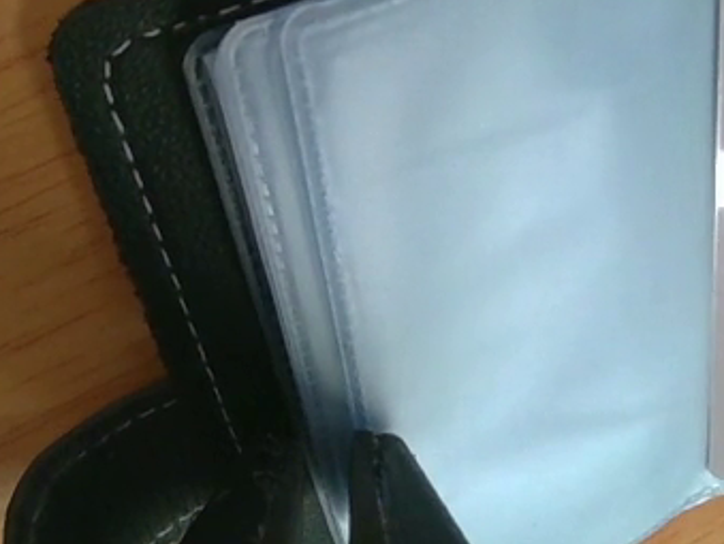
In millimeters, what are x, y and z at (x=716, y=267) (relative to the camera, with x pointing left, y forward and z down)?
(-45, 109, -1)

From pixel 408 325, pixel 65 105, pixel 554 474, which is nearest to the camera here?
pixel 65 105

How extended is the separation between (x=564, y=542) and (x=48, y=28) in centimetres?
9.7

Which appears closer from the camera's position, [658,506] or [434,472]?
[434,472]

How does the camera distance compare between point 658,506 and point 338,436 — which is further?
point 658,506

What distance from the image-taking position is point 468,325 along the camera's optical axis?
0.311 ft

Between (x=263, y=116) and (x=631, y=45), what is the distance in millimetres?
40

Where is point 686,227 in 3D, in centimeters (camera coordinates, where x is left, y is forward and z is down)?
(-3.9, 10.3, -0.6)

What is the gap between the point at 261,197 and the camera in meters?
0.077

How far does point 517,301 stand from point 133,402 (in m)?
0.044

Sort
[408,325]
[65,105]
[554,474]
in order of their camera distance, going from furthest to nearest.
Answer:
[554,474] → [408,325] → [65,105]

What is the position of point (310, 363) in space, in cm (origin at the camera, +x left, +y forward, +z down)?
(0.5, 8.8, 0.9)

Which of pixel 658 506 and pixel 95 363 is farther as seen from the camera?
pixel 658 506

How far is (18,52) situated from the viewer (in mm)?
69

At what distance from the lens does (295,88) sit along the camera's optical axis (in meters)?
0.072

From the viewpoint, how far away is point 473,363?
0.098 meters

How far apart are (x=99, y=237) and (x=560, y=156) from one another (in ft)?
0.158

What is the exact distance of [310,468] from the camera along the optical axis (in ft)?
0.319

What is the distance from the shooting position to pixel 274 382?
0.299 feet

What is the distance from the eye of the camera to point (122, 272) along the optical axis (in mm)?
83

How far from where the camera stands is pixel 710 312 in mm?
113

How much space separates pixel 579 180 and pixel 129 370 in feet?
0.173
